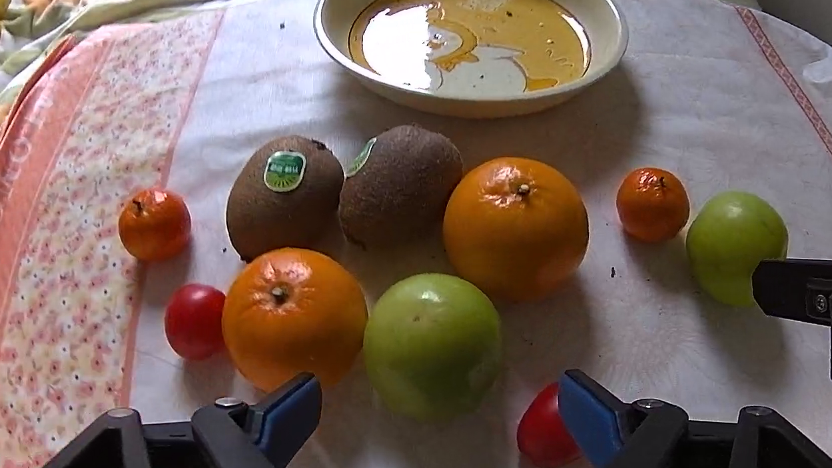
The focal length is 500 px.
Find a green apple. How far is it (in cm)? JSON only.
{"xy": [432, 336], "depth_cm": 16.3}
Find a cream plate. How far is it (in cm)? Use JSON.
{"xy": [447, 29], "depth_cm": 31.4}
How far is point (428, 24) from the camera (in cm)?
31.7
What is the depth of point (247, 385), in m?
0.202
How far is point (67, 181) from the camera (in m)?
0.259
